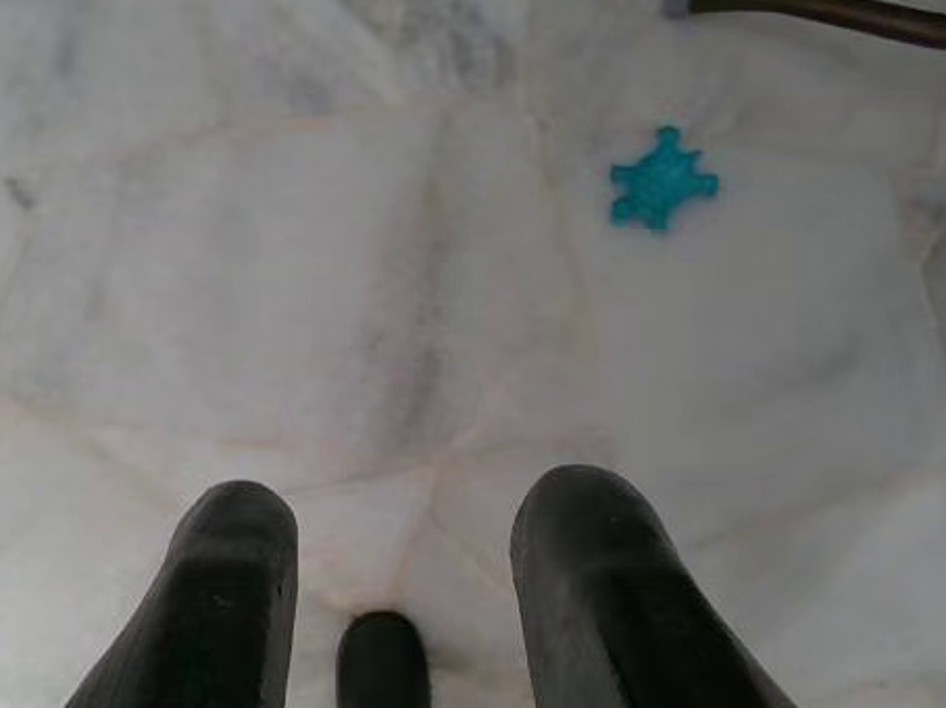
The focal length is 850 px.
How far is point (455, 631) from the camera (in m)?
0.641
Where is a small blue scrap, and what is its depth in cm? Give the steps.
Pixel: (661, 180)
Edge pixels: (610, 219), (699, 153)
Apparent size = √((699 - 610)² + (219 - 153)²) = 111 px
Real size ≈ 9.3 cm
Depth = focal length × real size / apparent size = 850 × 9.3 / 111 = 71.2 cm
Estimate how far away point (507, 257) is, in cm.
67.8
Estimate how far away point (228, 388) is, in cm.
66.5
